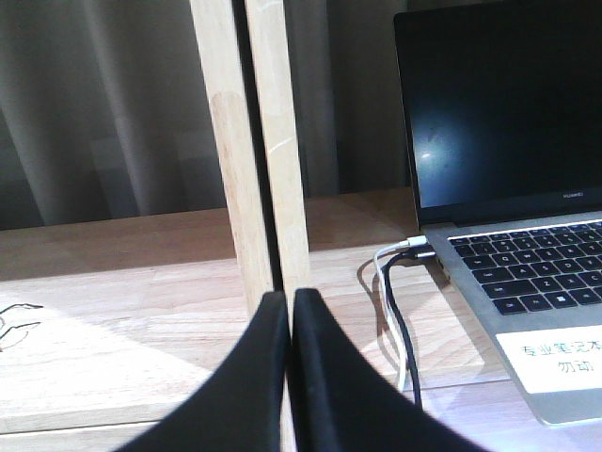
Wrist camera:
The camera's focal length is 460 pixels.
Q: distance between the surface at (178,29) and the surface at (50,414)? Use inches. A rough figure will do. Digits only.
17
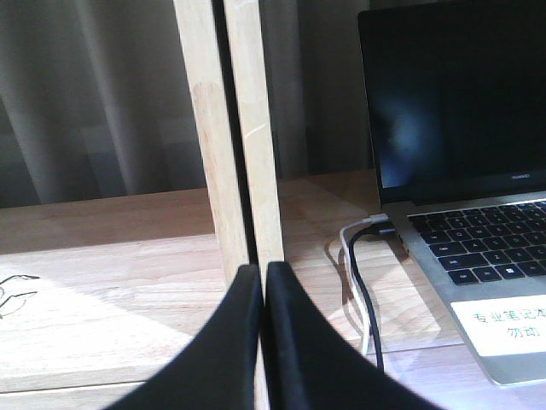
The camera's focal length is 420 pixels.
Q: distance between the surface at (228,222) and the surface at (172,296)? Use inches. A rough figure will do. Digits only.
6
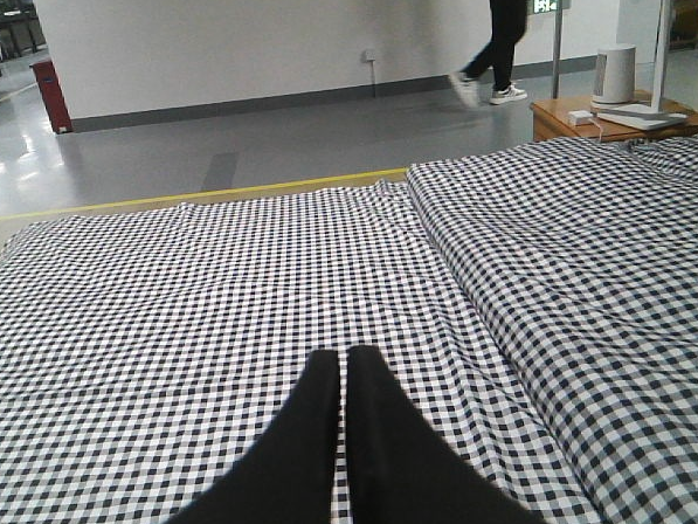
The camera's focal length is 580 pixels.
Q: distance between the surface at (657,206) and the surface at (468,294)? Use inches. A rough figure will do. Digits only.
15
